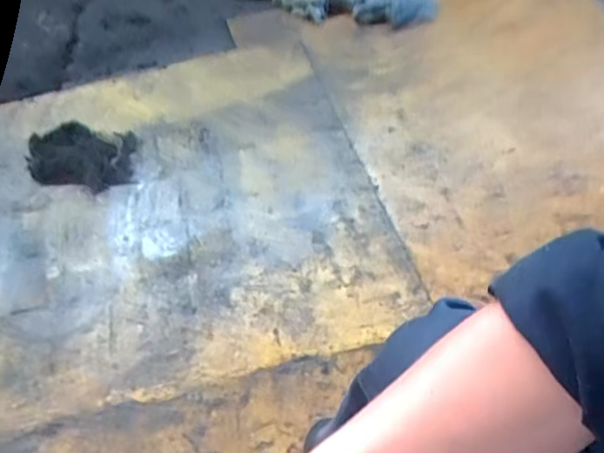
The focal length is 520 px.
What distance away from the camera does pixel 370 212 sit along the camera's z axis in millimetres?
1080

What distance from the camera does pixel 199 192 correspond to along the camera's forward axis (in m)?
1.175

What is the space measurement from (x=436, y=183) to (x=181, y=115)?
2.431ft

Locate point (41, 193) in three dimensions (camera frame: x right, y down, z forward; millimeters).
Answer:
(-613, -77, 1227)

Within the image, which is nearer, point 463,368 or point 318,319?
point 463,368

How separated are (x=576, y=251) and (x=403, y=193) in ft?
2.732

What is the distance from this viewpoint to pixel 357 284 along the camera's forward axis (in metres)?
0.963

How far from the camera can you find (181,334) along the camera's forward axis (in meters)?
0.938

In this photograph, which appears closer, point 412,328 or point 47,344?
point 412,328

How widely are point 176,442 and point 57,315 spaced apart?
14.35 inches

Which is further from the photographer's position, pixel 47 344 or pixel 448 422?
pixel 47 344

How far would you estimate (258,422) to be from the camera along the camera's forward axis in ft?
2.677

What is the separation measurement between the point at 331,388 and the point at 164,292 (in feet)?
1.241

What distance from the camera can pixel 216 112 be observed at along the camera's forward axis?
1.426 meters

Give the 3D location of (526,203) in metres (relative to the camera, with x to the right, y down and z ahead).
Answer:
(0.441, -0.045, 1.023)

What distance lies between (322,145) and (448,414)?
1.005 m

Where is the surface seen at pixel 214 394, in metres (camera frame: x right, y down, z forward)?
(-0.143, 0.273, 0.850)

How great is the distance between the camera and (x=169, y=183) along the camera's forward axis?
121.2cm

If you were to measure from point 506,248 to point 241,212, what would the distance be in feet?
1.760

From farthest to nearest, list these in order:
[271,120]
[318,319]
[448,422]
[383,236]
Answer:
[271,120]
[383,236]
[318,319]
[448,422]

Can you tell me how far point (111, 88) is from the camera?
1.519m

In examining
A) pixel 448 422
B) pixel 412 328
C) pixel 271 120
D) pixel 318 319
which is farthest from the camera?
pixel 271 120

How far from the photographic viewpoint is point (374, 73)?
151.2cm
